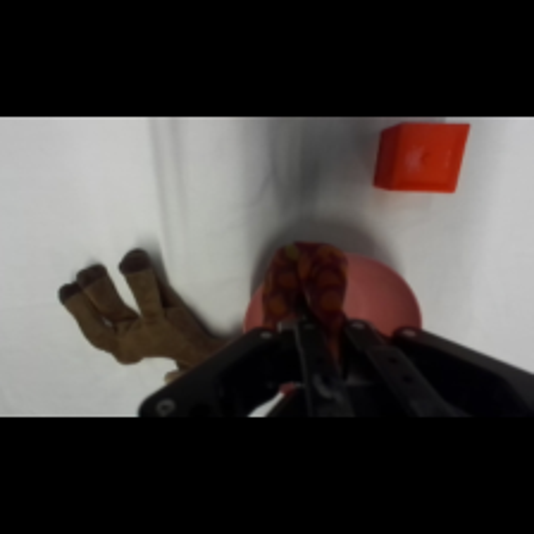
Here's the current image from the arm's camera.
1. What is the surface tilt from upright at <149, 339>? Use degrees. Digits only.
83
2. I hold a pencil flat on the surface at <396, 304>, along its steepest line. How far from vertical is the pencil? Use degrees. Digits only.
29
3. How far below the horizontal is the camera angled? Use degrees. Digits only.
73
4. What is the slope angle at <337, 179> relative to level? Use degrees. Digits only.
0
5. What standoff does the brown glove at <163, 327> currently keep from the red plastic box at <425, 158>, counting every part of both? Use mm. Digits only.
232
